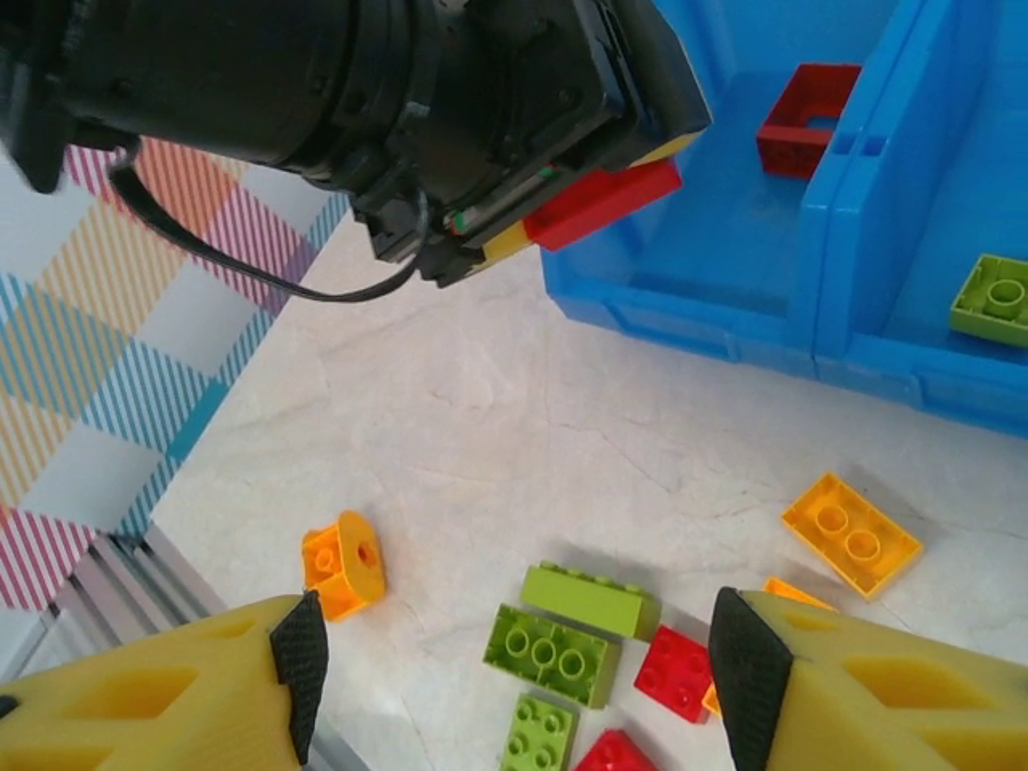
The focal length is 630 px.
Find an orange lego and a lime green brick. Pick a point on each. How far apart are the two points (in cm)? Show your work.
Orange lego: at (344, 571), depth ≈ 37.4 cm
Lime green brick: at (990, 309), depth ≈ 27.9 cm
Offset in the image plane ≈ 34.4 cm
Depth offset = 37.4 - 27.9 = 9.5 cm
Distance = sqrt(offset in the image plane^2 + depth offset^2) = sqrt(34.4^2 + 9.5^2) = 35.7 cm
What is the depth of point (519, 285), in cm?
46.3
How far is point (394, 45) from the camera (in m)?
0.14
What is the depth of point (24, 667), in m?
0.56
